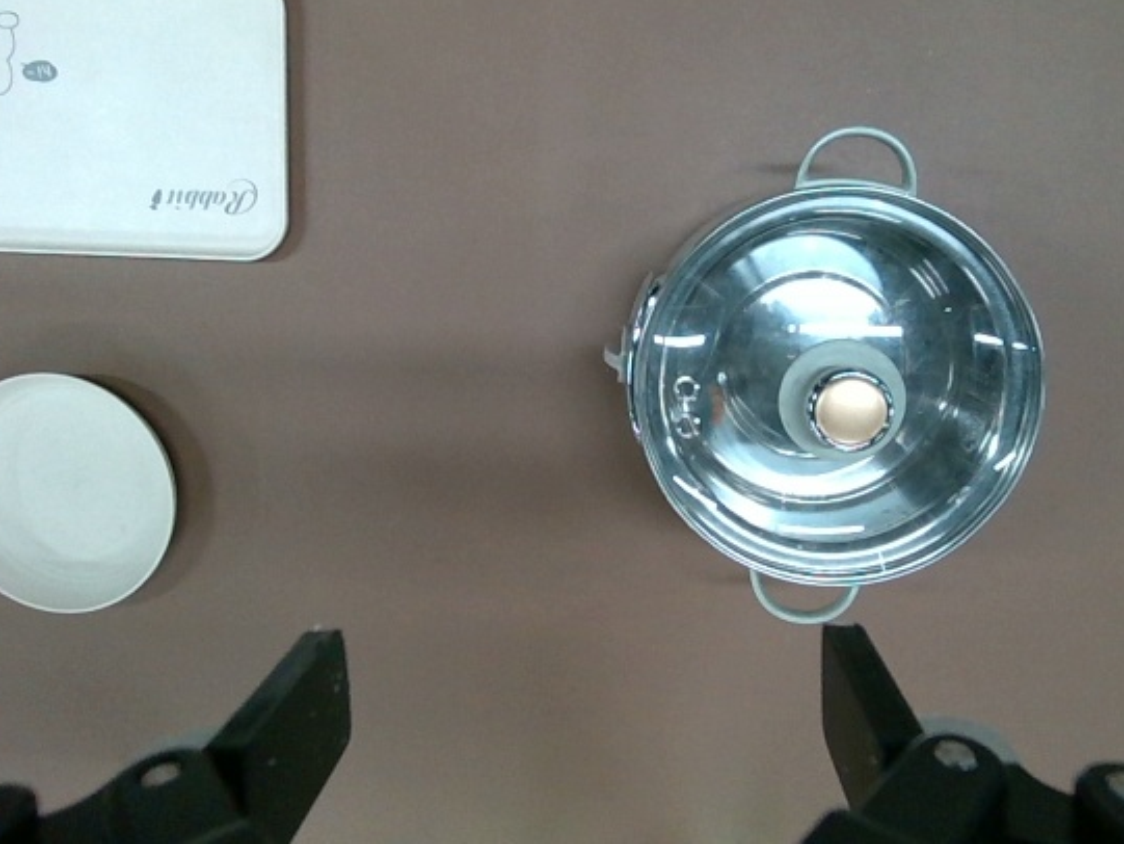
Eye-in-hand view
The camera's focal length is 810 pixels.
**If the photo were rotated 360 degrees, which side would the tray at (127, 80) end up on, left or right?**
Left.

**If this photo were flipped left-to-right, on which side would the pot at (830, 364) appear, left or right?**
Left.

